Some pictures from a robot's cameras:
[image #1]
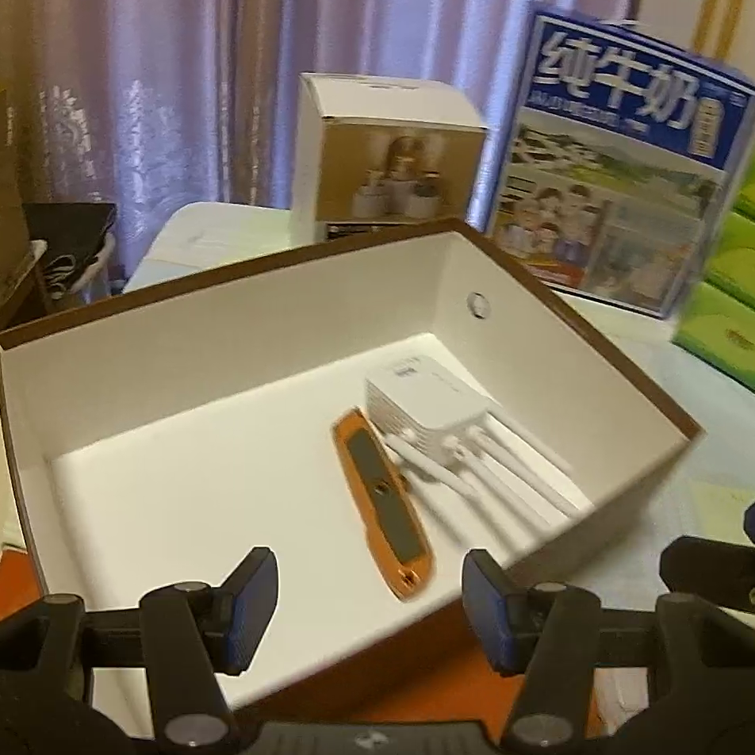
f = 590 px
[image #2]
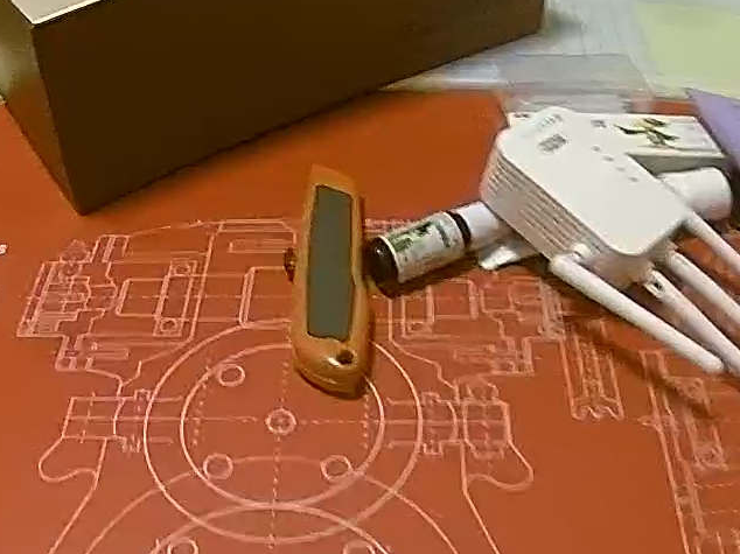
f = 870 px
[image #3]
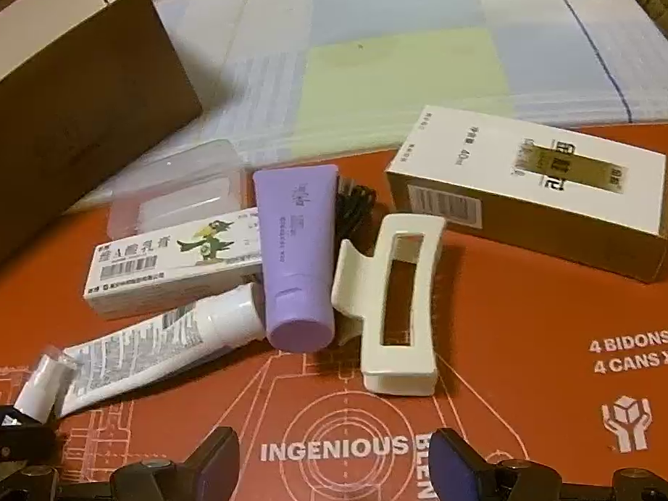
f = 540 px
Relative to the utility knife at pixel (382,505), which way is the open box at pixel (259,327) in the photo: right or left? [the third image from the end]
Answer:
left
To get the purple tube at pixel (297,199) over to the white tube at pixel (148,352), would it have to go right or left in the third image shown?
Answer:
left
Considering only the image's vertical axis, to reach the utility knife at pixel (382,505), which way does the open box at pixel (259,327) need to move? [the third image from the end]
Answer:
down
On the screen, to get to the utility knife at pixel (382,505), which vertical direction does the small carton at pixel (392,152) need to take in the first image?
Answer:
down
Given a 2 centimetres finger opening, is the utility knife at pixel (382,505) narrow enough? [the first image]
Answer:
no
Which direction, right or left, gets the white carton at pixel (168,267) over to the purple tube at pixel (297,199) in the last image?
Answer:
right
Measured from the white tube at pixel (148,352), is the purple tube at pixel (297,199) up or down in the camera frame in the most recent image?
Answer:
up
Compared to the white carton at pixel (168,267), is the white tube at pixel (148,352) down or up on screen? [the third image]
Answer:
down
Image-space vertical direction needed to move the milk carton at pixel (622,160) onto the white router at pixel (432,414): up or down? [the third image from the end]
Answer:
down
